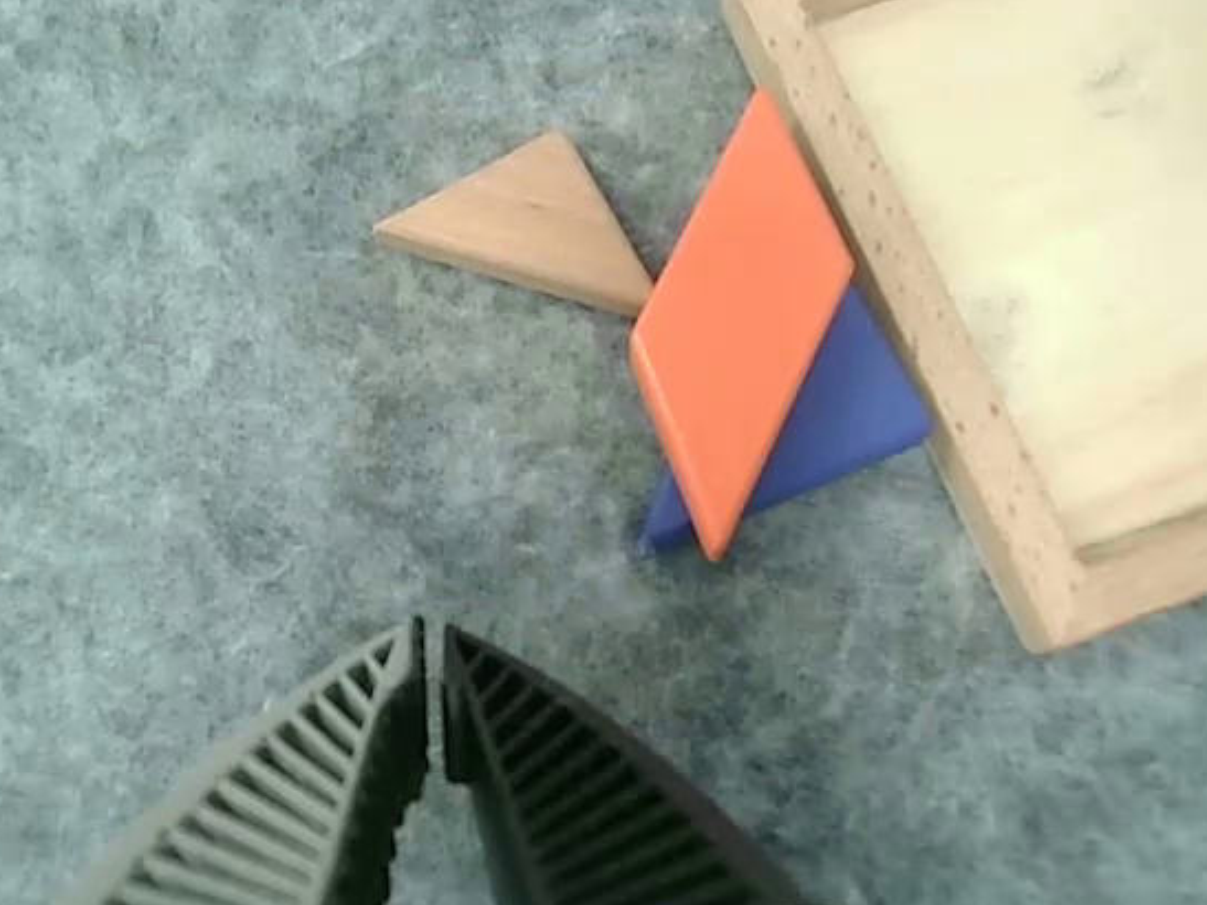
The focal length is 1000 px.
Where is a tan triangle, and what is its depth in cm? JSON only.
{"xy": [528, 221], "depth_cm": 14.3}
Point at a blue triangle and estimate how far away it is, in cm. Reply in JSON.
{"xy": [857, 413], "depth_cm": 13.5}
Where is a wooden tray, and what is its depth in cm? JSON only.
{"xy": [1024, 155], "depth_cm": 14.7}
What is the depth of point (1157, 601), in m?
0.133
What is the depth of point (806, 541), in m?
0.142
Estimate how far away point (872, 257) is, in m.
0.139
